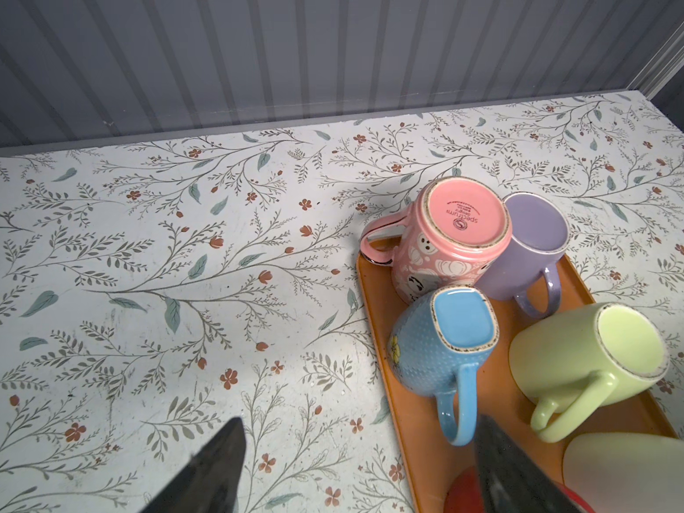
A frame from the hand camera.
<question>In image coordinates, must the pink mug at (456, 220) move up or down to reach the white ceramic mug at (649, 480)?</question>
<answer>down</answer>
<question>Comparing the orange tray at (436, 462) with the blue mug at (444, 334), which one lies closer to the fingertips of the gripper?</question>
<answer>blue mug</answer>
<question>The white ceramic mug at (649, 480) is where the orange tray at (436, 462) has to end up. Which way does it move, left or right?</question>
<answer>right</answer>
